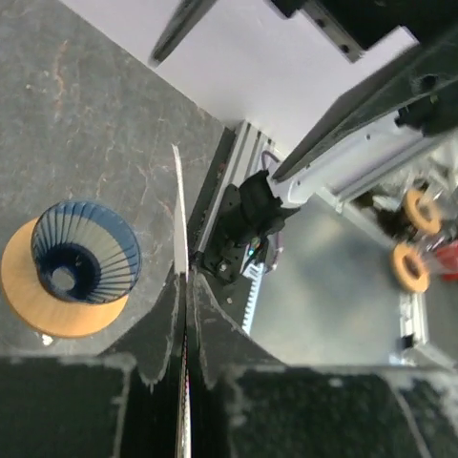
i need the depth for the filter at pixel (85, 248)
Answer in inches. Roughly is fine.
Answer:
16 in.
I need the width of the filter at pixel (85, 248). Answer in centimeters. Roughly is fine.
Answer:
9 cm.
